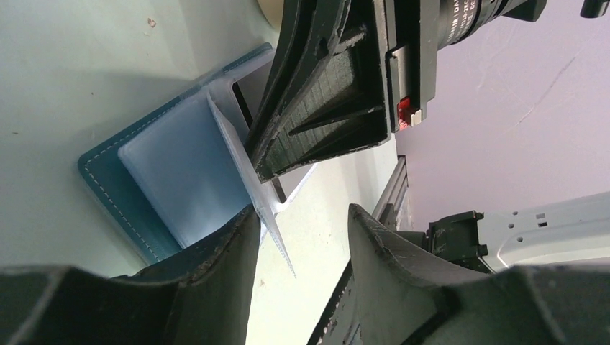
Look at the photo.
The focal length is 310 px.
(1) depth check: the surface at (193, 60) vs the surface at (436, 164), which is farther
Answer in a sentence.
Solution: Of the surface at (193, 60) and the surface at (436, 164), the camera is farther from the surface at (436, 164).
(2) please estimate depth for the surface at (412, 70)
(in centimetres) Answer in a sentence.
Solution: Along the camera's viewing axis, the surface at (412, 70) is 14.9 cm out.
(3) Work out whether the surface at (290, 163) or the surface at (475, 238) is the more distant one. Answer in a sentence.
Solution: Of the surface at (290, 163) and the surface at (475, 238), the camera is farther from the surface at (475, 238).
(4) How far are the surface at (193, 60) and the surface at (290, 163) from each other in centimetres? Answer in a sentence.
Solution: A string stretched from the surface at (193, 60) to the surface at (290, 163) would measure 7.5 cm.
